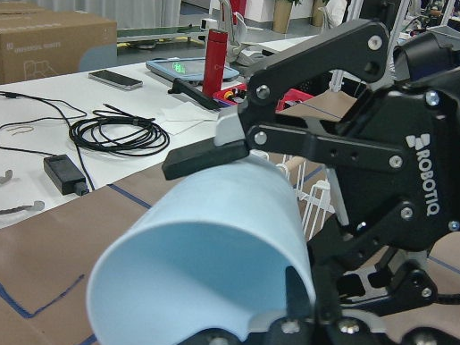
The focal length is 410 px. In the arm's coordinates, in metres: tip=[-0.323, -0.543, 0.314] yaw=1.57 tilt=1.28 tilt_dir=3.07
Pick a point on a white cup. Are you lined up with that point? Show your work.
White cup: pixel (200, 265)
Where the gripper would land, going straight down: below the picture
Gap right in the picture ≈ -0.047 m
Gap up in the picture ≈ 0.025 m
Picture right, in the arm's axes = (cos(yaw), sin(yaw)) = (cos(1.57), sin(1.57)) = (0.001, 1.000)
Picture up, in the arm's axes = (-sin(yaw), cos(yaw)) = (-1.000, 0.001)
Move = gap right * picture right + gap up * picture up = -0.047 * (0.001, 1.000) + 0.025 * (-1.000, 0.001) = (-0.025, -0.047) m
Target = tip + move = (-0.323, -0.543) + (-0.025, -0.047) = (-0.348, -0.590) m
Distance to move = sqrt((-0.025)^2 + (-0.047)^2) = 0.053 m
Lined up (within 0.02 m)? 0.053 >= 0.02, so no
